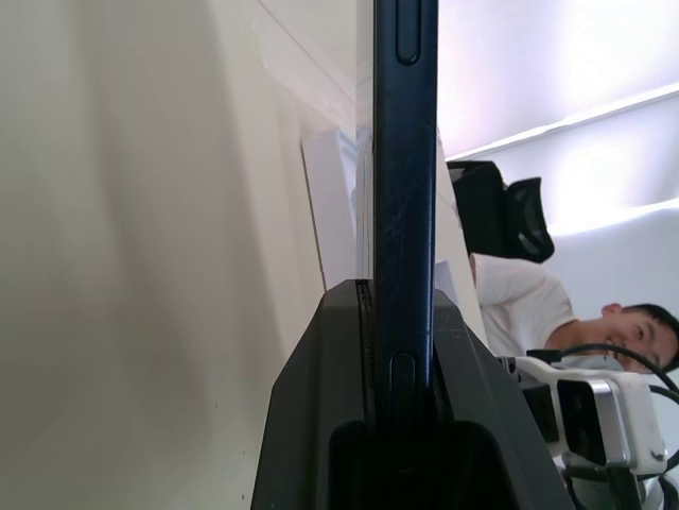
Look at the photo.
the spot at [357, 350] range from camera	7.0 centimeters
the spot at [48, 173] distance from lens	9.7 centimeters
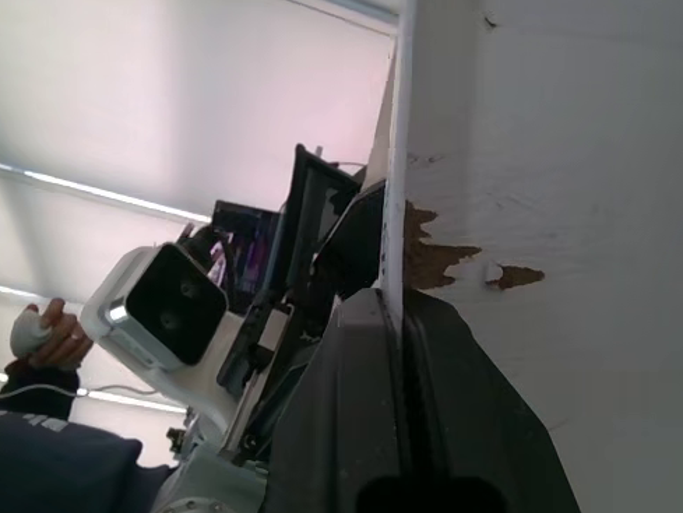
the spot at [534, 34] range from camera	13.6 centimeters
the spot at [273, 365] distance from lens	21.0 centimeters
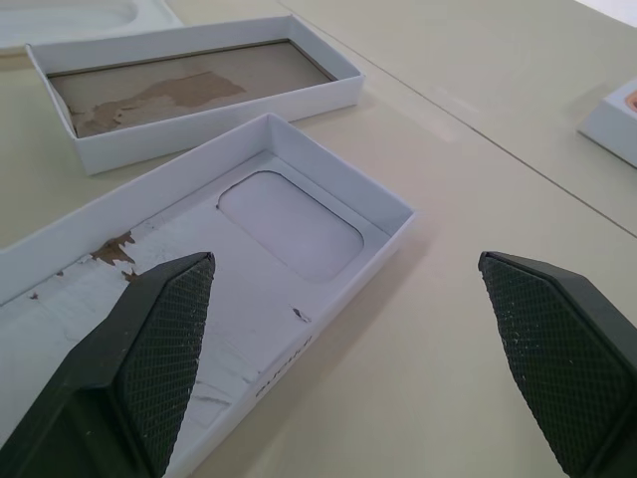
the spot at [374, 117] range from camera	28.8 centimeters
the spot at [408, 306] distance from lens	18.8 centimeters
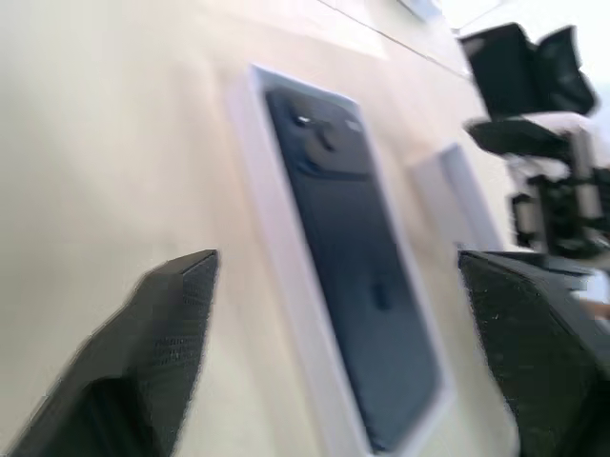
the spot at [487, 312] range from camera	8.7 centimeters
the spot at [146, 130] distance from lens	13.6 centimeters
